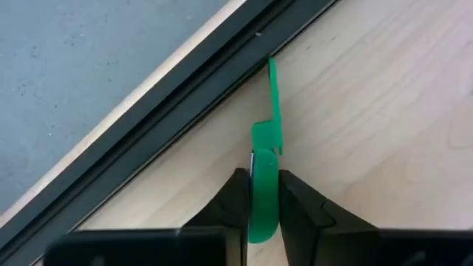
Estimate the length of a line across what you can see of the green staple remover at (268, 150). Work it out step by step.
True size ≈ 1.1 cm
Edges: (253, 150), (282, 150)
Size in the image = 282 - 253 = 29 px
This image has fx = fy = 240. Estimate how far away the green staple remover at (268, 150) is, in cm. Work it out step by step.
Distance from the camera = focal length × true size / size in the image = 240 × 1.1 / 29 = 9.1 cm
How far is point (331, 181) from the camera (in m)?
0.095
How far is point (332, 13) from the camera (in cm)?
8.6
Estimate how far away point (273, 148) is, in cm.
9.3
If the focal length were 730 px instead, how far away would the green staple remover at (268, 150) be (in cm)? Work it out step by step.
Distance from the camera = focal length × true size / size in the image = 730 × 1.1 / 29 = 27.7 cm
